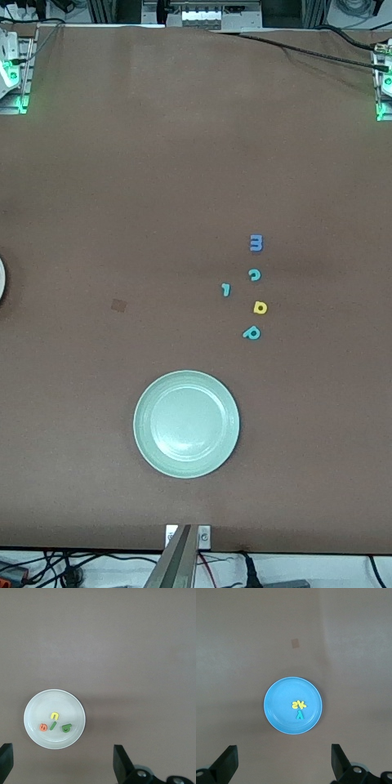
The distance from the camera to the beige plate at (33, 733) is 22.2 inches.
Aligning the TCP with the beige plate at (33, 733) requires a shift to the left.
